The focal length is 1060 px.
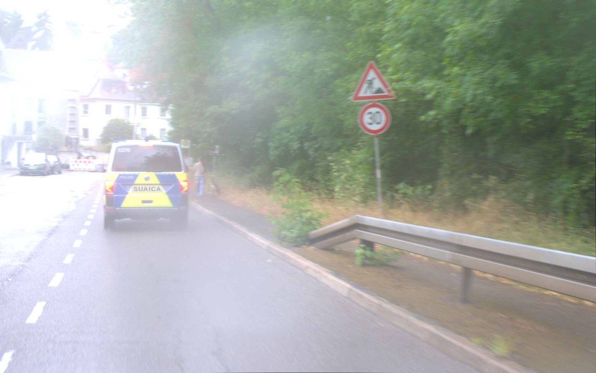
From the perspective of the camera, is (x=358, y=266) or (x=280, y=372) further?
(x=358, y=266)

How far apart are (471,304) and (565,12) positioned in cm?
730

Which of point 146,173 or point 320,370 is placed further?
point 146,173

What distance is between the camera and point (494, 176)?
20.4 meters

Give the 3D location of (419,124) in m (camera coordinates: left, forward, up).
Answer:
(-2.58, 22.22, 1.21)

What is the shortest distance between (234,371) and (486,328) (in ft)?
7.49

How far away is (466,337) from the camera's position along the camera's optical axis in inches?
329

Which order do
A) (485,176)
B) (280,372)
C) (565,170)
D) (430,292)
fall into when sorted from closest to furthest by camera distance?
(280,372)
(430,292)
(565,170)
(485,176)

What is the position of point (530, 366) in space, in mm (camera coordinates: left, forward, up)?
(-1593, 7226, -1234)

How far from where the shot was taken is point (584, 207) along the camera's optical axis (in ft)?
48.1

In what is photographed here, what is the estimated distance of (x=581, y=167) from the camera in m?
15.7

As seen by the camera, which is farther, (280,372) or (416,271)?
(416,271)

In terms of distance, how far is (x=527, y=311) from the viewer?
9.90 m

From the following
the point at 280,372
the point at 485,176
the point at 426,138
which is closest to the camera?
the point at 280,372

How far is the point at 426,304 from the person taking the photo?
10253 mm

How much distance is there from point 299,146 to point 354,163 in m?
8.15

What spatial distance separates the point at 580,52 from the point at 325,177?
17214 mm

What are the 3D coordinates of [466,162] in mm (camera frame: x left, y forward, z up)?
(-3304, 20656, 391)

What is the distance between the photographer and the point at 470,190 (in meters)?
20.3

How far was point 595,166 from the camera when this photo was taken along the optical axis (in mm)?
14804

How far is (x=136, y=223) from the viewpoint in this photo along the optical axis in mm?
22342

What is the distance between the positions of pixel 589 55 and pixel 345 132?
44.1 feet

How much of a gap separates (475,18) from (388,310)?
16.6 ft
